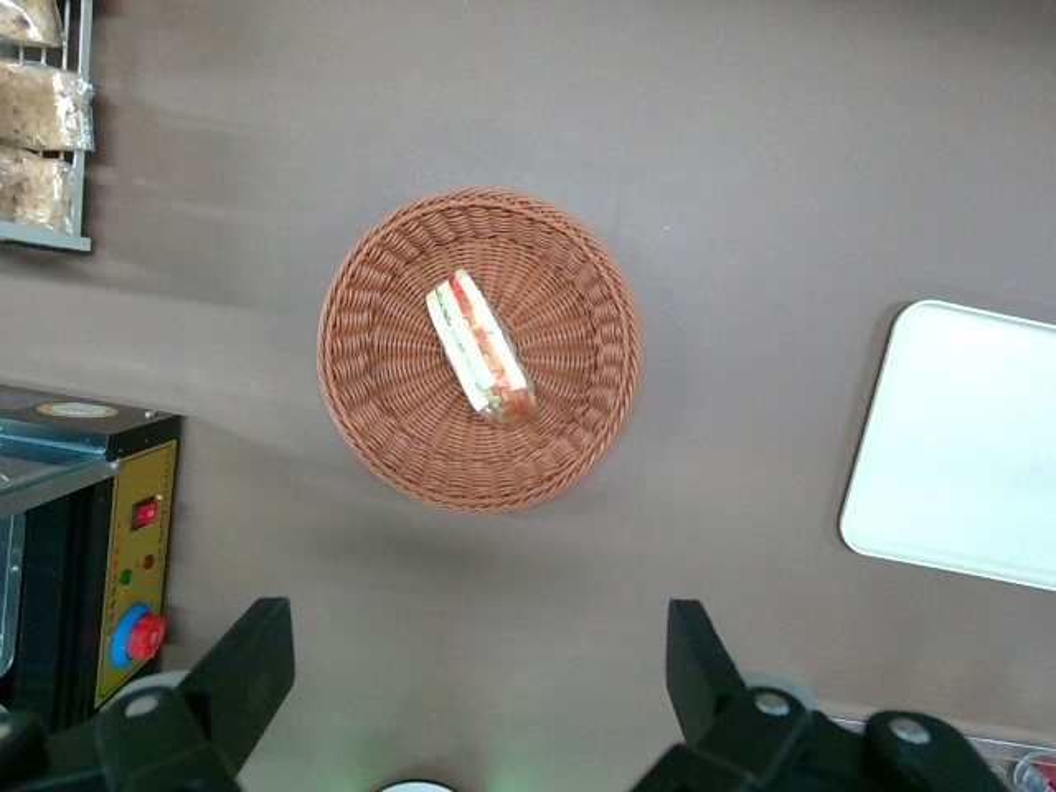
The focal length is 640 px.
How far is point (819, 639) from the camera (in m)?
0.675
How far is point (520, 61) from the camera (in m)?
0.596
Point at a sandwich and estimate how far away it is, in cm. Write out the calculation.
Location: (479, 350)
Edge pixels: (449, 362), (507, 335)
Apparent size = sqrt((507 - 449)**2 + (362 - 335)**2) = 64 px
Physical size ~ 5.4 cm
Distance = focal length * physical size / apparent size = 640 * 5.4 / 64 = 54.0 cm
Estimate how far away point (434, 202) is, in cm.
56.0
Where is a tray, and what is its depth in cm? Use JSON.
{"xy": [974, 446], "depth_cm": 64.7}
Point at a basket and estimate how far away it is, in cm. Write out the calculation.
Location: (380, 396)
Edge pixels: (364, 235), (593, 464)
Apparent size = sqrt((593 - 364)**2 + (464 - 235)**2) = 324 px
Physical size ~ 29.0 cm
Distance = focal length * physical size / apparent size = 640 * 29.0 / 324 = 57.3 cm
